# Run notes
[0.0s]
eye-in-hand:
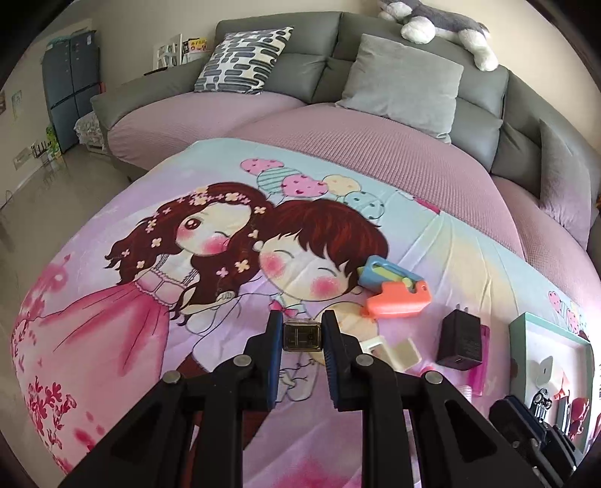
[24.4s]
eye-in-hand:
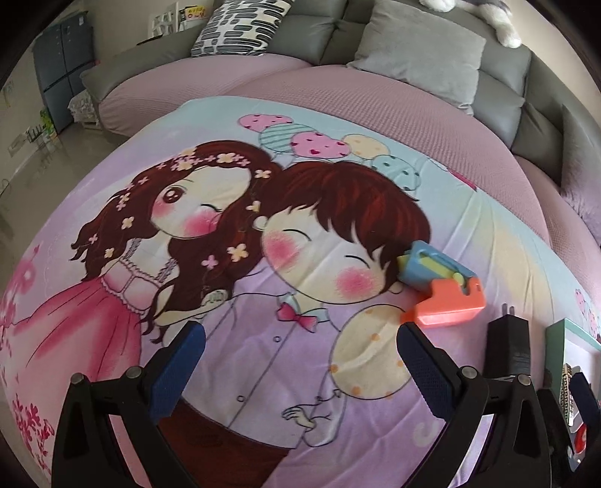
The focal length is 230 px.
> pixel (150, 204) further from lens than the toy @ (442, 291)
yes
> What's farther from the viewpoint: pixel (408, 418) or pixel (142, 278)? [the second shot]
pixel (142, 278)
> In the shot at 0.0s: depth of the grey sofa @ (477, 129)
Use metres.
0.565m
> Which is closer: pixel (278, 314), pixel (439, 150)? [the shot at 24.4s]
pixel (278, 314)
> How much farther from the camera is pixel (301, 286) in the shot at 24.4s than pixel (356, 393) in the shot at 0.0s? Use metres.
0.080m
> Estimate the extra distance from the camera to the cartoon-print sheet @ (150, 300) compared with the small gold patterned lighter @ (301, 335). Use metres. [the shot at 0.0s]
0.070m
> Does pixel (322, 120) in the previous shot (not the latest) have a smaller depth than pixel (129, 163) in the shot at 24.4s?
no
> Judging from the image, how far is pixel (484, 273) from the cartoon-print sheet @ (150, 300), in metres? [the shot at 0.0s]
0.395m
